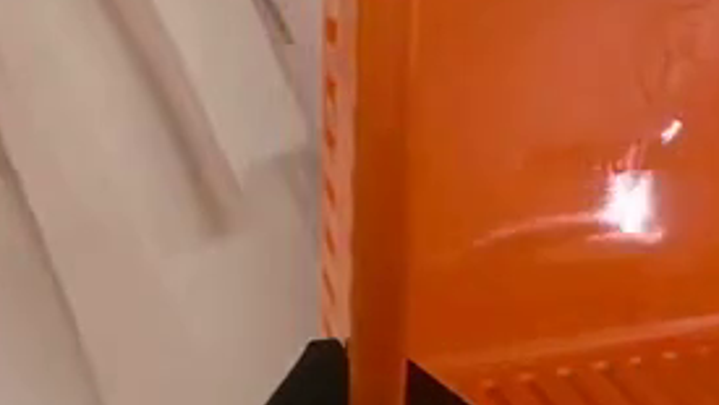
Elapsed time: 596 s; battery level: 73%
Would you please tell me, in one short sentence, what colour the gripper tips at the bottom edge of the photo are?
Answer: The gripper tips are black.
depth from camera for the surface at (126, 385)
Measure in inches. Format: JSON
Answer: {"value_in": 14.6}
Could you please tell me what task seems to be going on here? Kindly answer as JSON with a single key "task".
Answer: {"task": "gripping or handling a plastic container by its edge"}
Tell which is farther away: the surface at (294, 317) or the surface at (396, 283). Format: JSON
Answer: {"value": "surface at (294, 317)"}
So which is further, the surface at (443, 262) or the surface at (79, 215)? Format: JSON
Answer: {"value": "surface at (79, 215)"}
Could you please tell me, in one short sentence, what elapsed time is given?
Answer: The elapsed time given is 596 s.
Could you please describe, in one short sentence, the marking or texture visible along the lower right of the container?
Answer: There is a row of slanted ridges or slots along the lower right.
Which one is less deep in the scene, the orange basket located at (704, 145) or the surface at (32, 27)? Format: JSON
Answer: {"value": "orange basket located at (704, 145)"}
